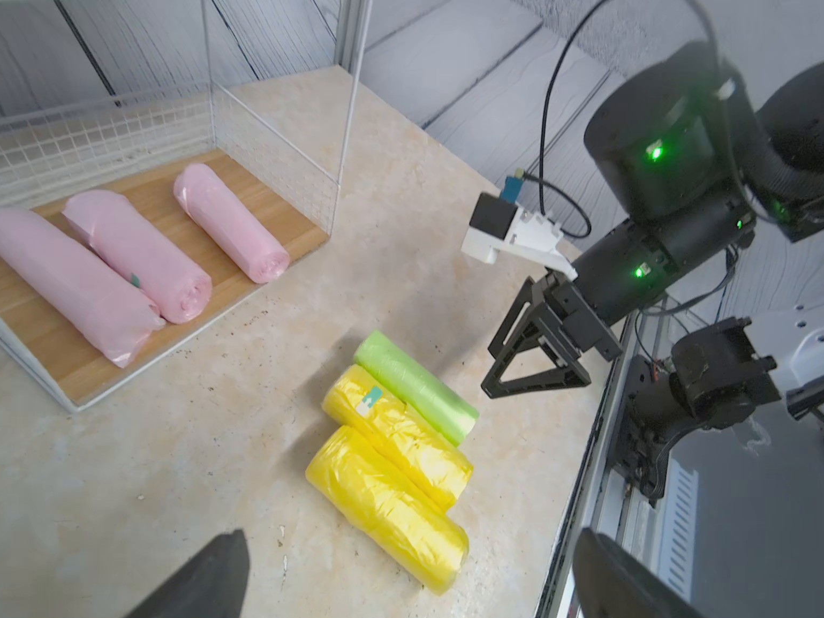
**If we keep only the pixel columns to the left of the pale pink roll near (129, 244)'s center, is the yellow roll near (361, 405)'s center kept?
A) no
B) yes**
A

**If I poke the right side of the separate pink roll near (211, 204), as seen in the image, does it move closer to the yellow roll near (361, 405)?
A) yes
B) no**
B

**Suppose a coordinate system puts the green roll near (386, 362) at a lower x than the pale pink roll near (129, 244). Toward which image side, right or left, does x increase?
A) right
B) left**
B

**If a horizontal line swept up the image from its bottom edge, which would it touch first, the green roll near (386, 362) or the pale pink roll near (129, 244)?
A) the green roll
B) the pale pink roll**
A

